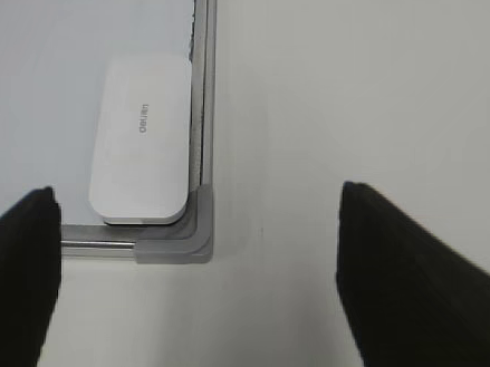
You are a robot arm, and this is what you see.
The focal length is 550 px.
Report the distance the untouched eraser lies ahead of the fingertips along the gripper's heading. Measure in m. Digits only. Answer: 0.197
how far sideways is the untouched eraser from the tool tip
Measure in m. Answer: 0.033 left
